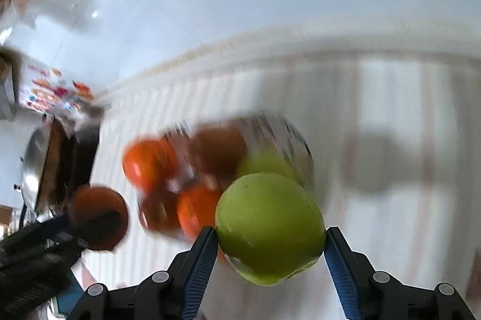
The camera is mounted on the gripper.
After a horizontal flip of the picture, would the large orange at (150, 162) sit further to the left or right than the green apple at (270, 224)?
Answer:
Right
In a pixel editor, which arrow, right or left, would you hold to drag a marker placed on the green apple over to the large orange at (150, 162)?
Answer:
Left
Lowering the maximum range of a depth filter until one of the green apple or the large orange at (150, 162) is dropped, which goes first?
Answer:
The large orange
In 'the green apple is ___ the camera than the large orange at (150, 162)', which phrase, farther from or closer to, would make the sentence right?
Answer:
Closer to
